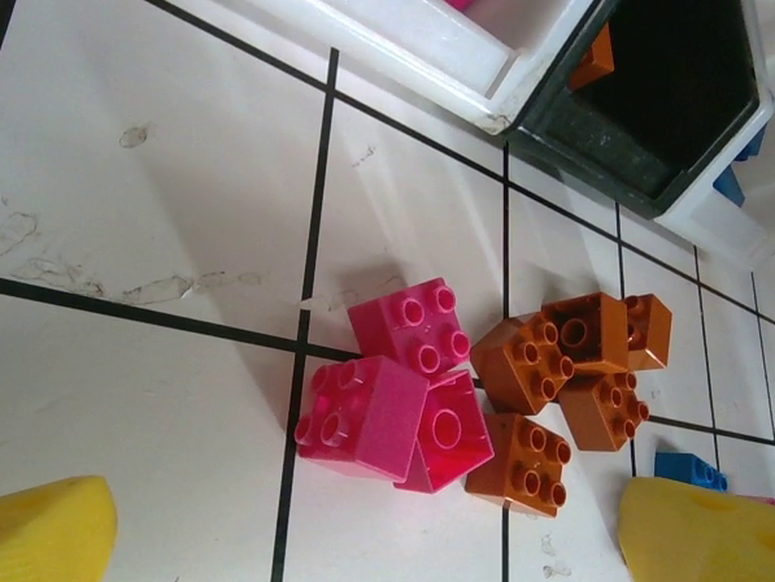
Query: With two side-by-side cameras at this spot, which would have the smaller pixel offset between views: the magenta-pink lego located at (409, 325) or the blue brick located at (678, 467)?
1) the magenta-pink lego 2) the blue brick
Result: 2)
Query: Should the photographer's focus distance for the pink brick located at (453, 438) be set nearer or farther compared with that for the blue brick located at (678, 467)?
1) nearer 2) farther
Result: 1)
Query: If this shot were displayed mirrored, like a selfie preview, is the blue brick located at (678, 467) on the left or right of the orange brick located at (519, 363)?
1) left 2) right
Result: 1)
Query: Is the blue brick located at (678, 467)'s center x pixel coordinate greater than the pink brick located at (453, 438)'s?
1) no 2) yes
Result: 2)
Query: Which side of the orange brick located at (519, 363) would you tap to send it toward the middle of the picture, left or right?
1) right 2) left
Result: 1)
